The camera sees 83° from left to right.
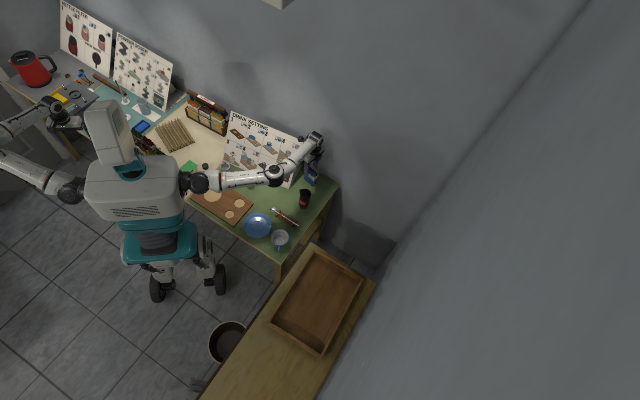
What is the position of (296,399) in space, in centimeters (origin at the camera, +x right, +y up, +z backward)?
(-10.0, -84.7, -153.9)

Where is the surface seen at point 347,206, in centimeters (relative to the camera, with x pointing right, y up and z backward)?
(17.0, -4.0, -223.7)

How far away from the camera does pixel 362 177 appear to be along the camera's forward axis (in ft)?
6.347

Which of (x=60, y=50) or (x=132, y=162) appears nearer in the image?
(x=132, y=162)

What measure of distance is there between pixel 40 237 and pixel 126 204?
1697 mm

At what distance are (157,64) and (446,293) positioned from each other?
2.071m

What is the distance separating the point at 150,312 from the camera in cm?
237.3

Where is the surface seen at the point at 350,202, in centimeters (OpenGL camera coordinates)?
(18.4, -1.5, -218.4)

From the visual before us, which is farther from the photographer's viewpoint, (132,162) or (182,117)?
(182,117)

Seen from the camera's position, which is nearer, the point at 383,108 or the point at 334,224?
the point at 383,108

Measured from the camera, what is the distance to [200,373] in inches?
88.02

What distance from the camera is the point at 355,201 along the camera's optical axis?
214.6 centimetres

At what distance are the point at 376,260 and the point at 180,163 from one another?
56.70 inches

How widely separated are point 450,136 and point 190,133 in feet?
4.807

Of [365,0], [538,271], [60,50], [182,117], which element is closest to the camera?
[538,271]

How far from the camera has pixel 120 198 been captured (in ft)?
4.429

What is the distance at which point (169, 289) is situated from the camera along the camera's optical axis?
2.344 m

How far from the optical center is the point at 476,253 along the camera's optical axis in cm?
58.4

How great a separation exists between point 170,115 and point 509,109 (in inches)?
72.42

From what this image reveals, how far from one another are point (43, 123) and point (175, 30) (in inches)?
54.39

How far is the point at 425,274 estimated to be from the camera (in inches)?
34.48

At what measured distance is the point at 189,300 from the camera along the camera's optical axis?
8.002 feet

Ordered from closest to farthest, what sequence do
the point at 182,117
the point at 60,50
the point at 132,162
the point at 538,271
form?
the point at 538,271 < the point at 132,162 < the point at 182,117 < the point at 60,50
